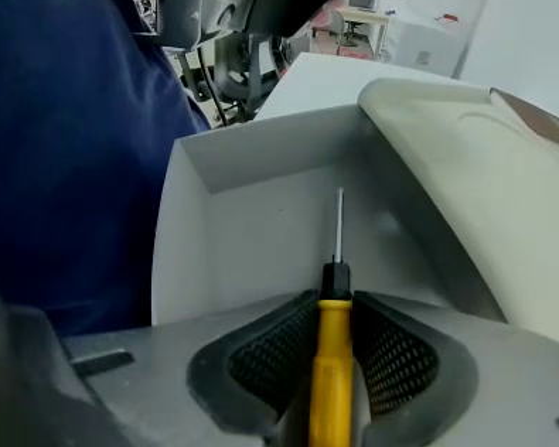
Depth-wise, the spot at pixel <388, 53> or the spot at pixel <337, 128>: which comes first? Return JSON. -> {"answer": "spot at pixel <337, 128>"}
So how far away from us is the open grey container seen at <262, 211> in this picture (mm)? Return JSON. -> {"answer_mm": 163}
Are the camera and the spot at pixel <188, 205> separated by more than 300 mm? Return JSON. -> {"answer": false}
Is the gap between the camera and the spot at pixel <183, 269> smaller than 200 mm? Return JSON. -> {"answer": true}
